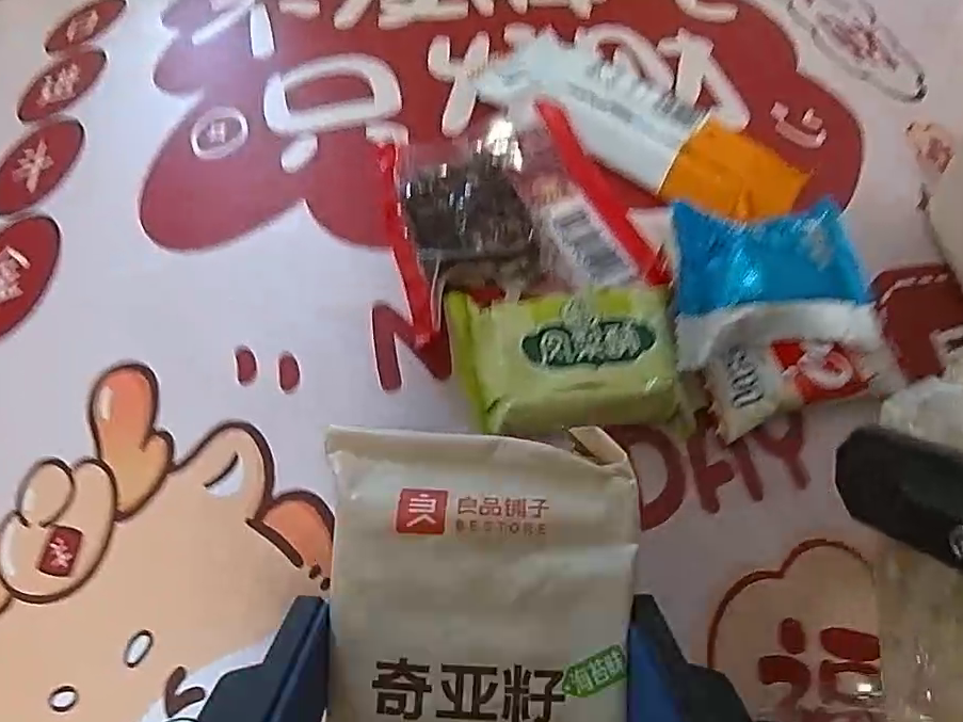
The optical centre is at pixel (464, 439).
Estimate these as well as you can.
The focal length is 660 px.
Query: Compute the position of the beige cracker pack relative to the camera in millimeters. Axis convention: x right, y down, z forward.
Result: (3, 20, 114)
